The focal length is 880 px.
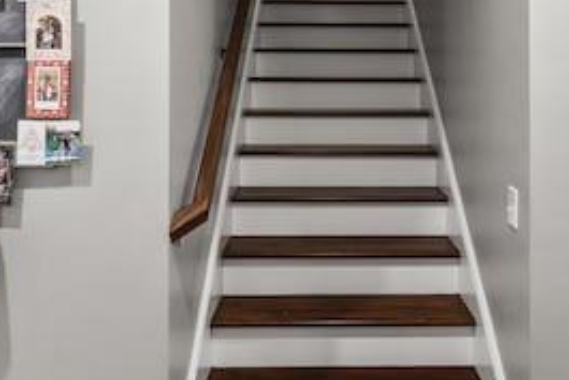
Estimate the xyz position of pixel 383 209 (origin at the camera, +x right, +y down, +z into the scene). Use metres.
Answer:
(0.39, 0.07, 3.45)

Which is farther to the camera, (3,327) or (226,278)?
(226,278)

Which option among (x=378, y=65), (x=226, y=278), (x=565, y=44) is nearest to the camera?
(x=565, y=44)

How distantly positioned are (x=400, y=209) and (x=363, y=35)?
1593 millimetres

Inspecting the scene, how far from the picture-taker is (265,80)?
4.20m

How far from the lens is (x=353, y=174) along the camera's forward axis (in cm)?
369

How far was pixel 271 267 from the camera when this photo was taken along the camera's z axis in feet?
10.4

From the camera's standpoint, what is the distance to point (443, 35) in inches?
146

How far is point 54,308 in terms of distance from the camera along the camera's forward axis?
2.39 metres

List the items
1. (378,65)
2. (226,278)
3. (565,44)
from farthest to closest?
(378,65) > (226,278) > (565,44)

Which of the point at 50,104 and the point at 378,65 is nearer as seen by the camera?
the point at 50,104

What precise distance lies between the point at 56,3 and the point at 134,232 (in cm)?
63

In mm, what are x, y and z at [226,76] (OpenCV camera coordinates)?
(-213, -423, 3234)

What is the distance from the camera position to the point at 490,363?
8.87 ft

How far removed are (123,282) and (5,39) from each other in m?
0.71

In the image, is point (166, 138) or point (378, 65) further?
point (378, 65)

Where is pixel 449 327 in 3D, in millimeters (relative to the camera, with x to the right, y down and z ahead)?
(543, 445, 2907)

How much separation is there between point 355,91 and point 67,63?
217cm

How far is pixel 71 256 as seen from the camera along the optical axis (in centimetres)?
237

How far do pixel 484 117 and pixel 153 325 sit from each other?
122cm

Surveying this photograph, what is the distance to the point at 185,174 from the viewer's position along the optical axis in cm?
272

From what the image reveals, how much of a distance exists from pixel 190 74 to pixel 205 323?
2.65 ft

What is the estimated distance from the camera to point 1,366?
2.41 metres
